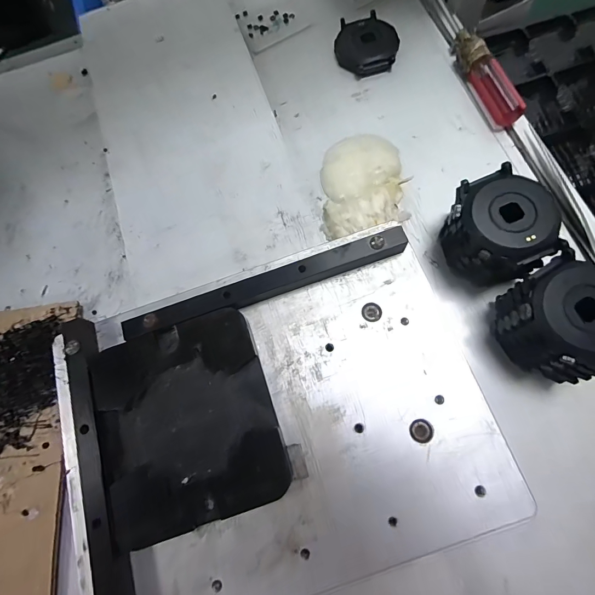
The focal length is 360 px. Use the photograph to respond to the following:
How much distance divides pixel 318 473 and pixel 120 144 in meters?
0.24

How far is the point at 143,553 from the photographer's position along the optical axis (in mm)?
157

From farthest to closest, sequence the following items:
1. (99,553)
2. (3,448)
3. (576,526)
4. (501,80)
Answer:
(501,80), (3,448), (576,526), (99,553)

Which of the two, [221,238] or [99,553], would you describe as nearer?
[99,553]

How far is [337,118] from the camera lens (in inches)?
10.63

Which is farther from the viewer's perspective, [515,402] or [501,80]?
[501,80]

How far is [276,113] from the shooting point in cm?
27.5

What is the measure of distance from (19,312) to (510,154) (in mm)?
353

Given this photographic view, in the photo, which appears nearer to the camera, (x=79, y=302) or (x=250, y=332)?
(x=250, y=332)

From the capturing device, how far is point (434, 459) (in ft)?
0.53

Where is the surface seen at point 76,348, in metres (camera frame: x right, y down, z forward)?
(-0.109, 0.025, 0.177)

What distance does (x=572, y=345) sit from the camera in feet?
0.54

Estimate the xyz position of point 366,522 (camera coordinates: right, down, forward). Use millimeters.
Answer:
(30, 99, 156)

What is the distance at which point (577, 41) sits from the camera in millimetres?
411

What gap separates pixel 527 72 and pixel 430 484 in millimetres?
475

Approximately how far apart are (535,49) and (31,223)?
1.863 feet

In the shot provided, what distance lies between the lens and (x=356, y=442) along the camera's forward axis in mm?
166

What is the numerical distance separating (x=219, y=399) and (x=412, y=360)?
0.10 m

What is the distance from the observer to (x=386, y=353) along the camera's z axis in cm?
17.7

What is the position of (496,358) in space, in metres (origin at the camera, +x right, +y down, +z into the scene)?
(0.116, 0.036, 0.209)

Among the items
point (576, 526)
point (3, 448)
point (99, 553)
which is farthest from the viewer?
point (3, 448)

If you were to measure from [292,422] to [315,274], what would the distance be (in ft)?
0.25

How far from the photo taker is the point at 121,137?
250 millimetres
